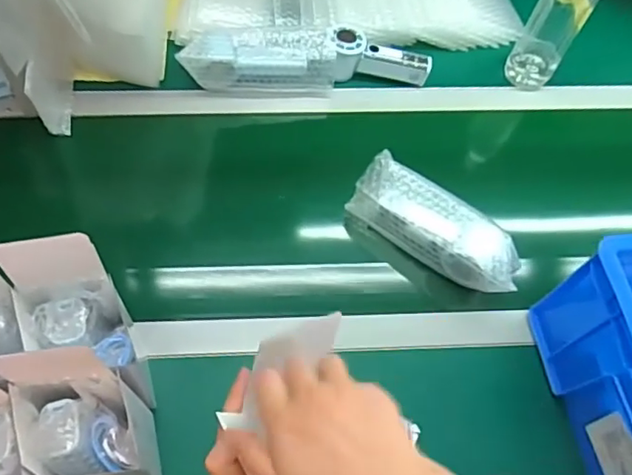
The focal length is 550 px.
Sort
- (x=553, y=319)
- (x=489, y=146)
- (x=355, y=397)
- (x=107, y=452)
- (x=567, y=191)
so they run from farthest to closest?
(x=567, y=191), (x=489, y=146), (x=553, y=319), (x=107, y=452), (x=355, y=397)

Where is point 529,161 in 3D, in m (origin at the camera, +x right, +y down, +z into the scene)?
(0.753, -0.270, 2.044)

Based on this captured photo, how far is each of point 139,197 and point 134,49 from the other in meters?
0.391

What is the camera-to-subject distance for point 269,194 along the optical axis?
1132 millimetres

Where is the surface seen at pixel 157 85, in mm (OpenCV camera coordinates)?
(-224, -213, 757)

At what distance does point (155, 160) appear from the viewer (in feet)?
3.314

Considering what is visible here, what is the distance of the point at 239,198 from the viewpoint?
1.121 meters

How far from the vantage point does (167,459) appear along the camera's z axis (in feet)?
1.781

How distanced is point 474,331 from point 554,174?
4.846 feet

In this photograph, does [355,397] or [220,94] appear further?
[220,94]

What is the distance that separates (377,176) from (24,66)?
1.432 ft

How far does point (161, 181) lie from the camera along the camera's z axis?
3.398 ft

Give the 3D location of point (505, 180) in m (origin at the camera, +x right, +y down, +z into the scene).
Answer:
(0.709, -0.213, 2.155)

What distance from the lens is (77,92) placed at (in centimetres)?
74.4

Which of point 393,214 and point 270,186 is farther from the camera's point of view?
point 270,186

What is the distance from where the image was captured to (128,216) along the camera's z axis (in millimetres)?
1017

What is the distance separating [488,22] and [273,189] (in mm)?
495

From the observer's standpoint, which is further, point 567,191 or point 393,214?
point 567,191

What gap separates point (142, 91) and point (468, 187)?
1.636 metres

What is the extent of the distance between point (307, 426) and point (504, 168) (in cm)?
201.2

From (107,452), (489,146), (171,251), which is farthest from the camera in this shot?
(171,251)

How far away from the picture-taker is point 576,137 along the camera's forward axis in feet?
6.106

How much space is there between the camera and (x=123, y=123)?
93.6cm
